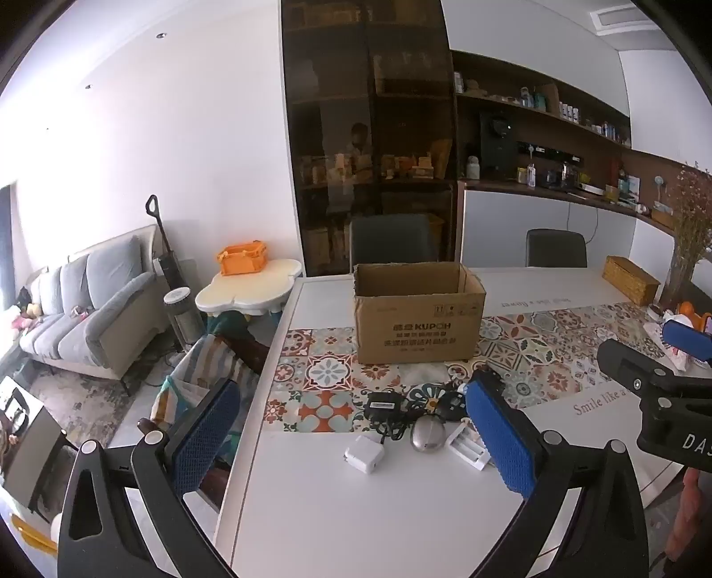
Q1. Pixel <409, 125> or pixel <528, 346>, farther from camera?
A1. pixel <409, 125>

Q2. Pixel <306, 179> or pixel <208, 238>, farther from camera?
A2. pixel <208, 238>

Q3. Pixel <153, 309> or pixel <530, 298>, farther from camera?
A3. pixel <153, 309>

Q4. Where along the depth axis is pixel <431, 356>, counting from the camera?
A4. 0.50 metres

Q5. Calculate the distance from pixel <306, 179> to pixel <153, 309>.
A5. 1.46 metres

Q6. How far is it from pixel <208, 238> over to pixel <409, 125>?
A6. 1.51 metres

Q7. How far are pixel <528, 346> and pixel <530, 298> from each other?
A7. 0.24 metres

